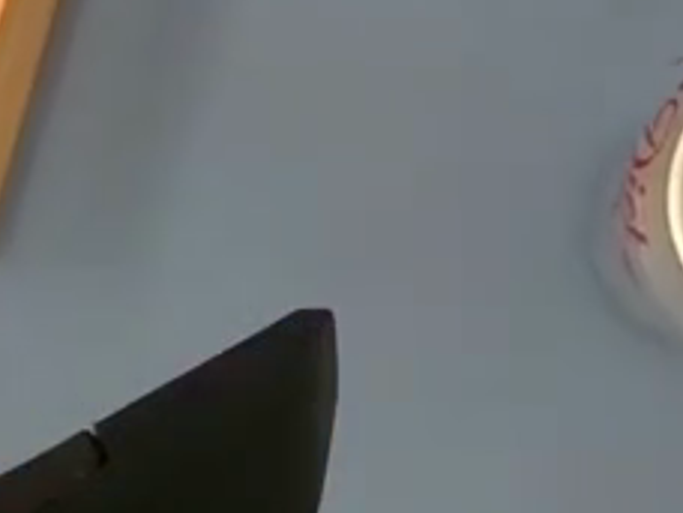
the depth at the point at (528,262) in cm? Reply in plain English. The camera sees the point at (528,262) at a depth of 29.2 centimetres.
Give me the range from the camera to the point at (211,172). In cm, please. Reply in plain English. Along the camera's viewing axis, the point at (211,172) is 30.6 centimetres out.
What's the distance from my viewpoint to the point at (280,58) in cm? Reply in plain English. Along the camera's viewing axis, the point at (280,58) is 30.5 centimetres out.
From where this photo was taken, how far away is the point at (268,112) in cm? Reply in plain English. The camera sees the point at (268,112) at a depth of 30.5 centimetres.
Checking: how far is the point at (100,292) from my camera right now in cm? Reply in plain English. In camera coordinates, the point at (100,292) has a depth of 31.0 centimetres.
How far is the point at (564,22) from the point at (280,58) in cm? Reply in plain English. The direct distance between the point at (564,22) and the point at (280,58) works out to 8.9 centimetres.
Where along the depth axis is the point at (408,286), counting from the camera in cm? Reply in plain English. The point at (408,286) sits 29.6 centimetres from the camera.
